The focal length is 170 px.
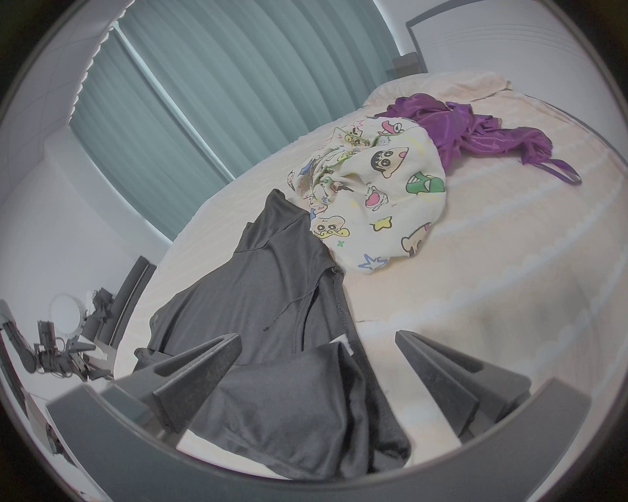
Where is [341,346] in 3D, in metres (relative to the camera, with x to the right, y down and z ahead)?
(0.023, 0.081, 0.131)

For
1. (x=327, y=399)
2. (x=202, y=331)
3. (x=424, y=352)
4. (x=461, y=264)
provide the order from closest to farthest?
(x=424, y=352)
(x=327, y=399)
(x=461, y=264)
(x=202, y=331)

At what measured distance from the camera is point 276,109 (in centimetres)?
108.8

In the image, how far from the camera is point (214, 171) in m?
1.424

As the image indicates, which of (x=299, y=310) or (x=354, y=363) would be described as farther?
(x=299, y=310)

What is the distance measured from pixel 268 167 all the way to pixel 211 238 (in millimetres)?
484

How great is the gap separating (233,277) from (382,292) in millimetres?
255

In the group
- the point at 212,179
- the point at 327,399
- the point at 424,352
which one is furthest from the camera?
the point at 212,179

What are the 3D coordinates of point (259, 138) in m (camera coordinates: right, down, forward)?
(-0.464, -0.958, 1.245)

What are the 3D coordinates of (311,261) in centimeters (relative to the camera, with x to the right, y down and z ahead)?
(-0.3, 1.3, 20.8)

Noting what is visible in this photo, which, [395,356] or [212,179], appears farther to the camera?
[212,179]

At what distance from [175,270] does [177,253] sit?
0.216 meters

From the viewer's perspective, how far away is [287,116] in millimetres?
1133

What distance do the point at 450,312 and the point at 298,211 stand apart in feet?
0.892

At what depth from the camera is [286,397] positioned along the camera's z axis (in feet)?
0.405

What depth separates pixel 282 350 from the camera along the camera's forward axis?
16.0 centimetres

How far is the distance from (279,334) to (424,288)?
0.521 feet

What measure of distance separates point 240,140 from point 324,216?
4.986 feet

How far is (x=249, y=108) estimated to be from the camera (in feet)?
3.481

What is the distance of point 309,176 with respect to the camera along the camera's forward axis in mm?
310

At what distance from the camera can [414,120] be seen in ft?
0.633

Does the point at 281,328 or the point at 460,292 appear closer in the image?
the point at 460,292

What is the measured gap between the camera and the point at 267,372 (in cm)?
14.4
